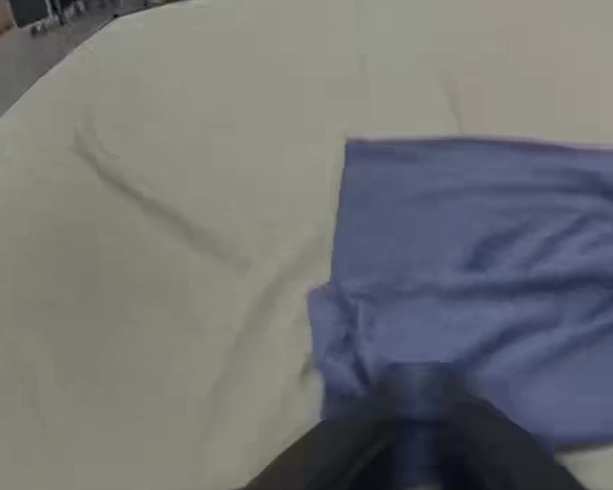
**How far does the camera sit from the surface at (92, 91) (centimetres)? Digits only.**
79.6

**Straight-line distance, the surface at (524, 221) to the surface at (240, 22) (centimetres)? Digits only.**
86.6

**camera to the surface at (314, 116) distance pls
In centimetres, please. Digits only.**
53.9

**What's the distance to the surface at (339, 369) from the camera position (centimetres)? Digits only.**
29.4

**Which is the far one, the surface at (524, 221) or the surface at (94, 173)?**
surface at (94, 173)

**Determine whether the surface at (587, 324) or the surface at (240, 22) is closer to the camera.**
surface at (587, 324)

